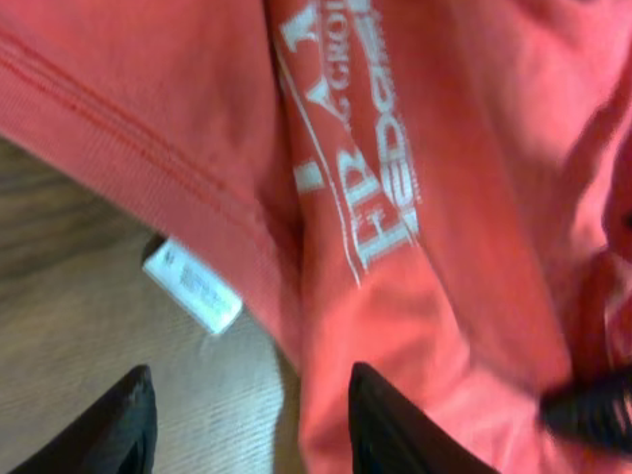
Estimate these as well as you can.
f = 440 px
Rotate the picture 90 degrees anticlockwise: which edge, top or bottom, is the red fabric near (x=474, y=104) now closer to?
Top.

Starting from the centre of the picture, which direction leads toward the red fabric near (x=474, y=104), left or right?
Right.

